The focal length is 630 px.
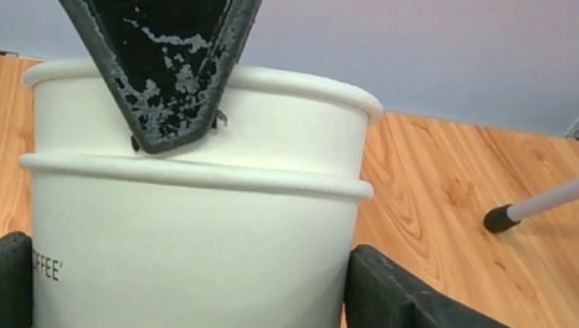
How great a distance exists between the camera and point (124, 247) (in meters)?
0.110

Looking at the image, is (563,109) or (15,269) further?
(563,109)

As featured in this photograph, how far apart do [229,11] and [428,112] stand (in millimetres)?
633

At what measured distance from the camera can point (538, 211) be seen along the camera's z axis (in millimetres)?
494

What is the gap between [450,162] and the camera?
0.589 metres

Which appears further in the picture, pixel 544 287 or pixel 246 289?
pixel 544 287

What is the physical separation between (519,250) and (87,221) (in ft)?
1.556

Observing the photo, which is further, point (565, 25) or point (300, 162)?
point (565, 25)

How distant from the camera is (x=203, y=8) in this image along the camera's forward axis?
0.097 m

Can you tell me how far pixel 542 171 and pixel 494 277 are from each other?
178mm

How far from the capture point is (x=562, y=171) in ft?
2.102

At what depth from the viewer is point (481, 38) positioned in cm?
65.6

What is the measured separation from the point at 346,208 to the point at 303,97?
0.082 ft

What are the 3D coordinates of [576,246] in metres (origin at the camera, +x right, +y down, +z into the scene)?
(0.240, 0.070, 0.559)

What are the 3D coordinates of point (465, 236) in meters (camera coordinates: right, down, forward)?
(0.138, 0.058, 0.520)

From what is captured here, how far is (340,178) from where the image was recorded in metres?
0.125

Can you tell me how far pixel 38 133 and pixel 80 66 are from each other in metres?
0.018

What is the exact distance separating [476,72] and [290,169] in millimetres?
607

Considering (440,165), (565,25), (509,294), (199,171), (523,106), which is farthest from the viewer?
(523,106)

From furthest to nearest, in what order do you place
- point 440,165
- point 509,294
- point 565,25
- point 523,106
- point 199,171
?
point 523,106, point 565,25, point 440,165, point 509,294, point 199,171

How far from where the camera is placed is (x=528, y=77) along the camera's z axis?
704 mm

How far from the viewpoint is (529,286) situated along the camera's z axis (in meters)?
0.501

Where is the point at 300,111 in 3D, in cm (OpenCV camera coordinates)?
(0.2, -1.0, 11.8)
